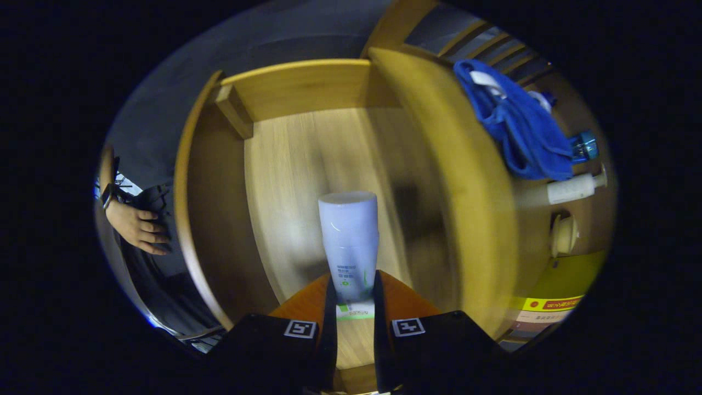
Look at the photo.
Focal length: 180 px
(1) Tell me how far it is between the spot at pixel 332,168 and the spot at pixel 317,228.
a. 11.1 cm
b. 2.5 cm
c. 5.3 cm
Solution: a. 11.1 cm
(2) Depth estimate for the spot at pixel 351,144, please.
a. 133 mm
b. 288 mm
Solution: b. 288 mm
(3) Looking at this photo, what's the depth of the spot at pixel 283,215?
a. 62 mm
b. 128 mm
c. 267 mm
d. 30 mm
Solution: c. 267 mm
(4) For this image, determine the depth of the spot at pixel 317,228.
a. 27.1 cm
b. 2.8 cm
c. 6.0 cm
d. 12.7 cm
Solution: a. 27.1 cm
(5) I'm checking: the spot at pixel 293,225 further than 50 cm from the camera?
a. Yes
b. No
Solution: b. No
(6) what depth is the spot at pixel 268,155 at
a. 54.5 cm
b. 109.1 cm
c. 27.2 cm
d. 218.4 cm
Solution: c. 27.2 cm
